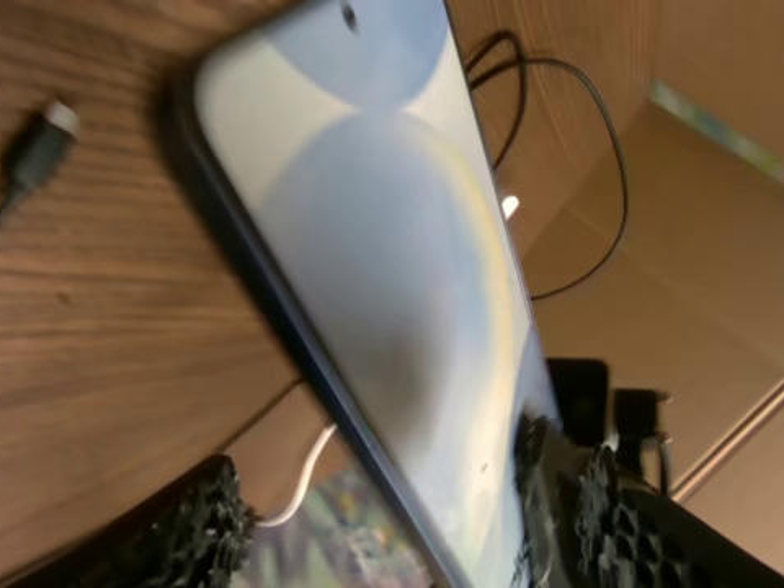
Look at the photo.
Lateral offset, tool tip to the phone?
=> 13 mm to the left, more or less.
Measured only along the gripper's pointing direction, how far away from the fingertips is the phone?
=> About 7 mm.
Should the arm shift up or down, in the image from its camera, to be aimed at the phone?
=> Go up.
